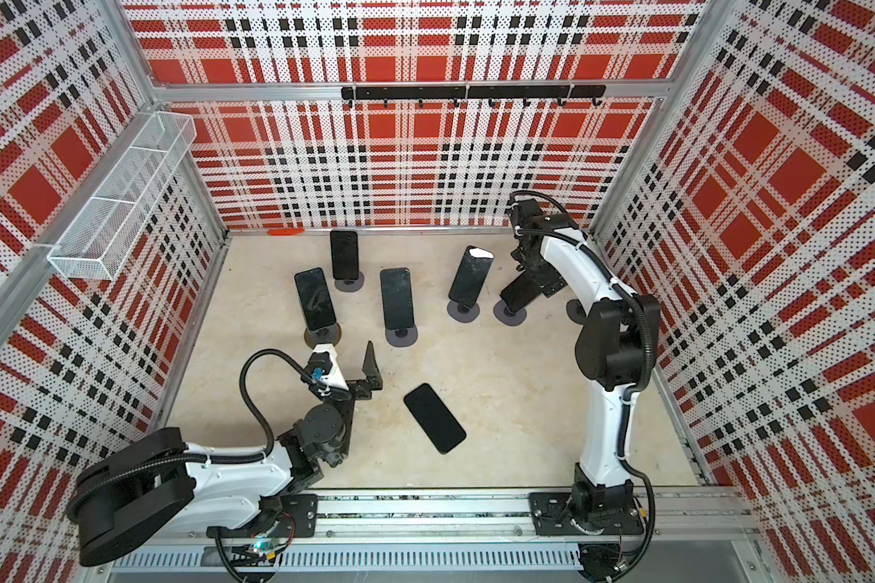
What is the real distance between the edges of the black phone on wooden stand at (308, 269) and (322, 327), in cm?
14.2
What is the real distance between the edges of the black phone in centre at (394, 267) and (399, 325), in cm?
13.7
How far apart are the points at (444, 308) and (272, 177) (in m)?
0.608
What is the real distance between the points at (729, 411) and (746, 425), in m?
0.037
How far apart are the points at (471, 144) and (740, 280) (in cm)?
65.3
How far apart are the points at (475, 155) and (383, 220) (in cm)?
35.2
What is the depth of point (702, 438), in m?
0.864
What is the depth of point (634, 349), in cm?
57.0
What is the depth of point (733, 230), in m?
0.792
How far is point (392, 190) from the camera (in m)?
1.182
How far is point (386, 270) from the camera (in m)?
0.928
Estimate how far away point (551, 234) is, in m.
0.687
